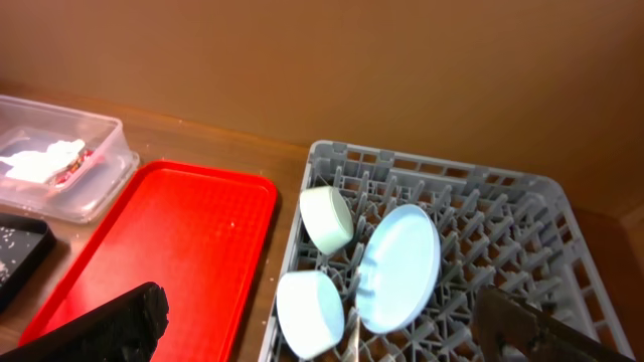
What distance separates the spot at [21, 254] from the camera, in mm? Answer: 557 millimeters.
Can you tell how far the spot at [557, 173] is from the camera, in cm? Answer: The camera is 67.7 centimeters from the spot at [557, 173].
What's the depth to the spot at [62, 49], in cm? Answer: It's 73.0 centimeters away.
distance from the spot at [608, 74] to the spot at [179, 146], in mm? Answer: It comes to 825 millimeters.
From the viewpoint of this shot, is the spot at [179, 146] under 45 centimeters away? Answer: no
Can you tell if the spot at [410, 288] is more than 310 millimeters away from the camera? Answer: yes
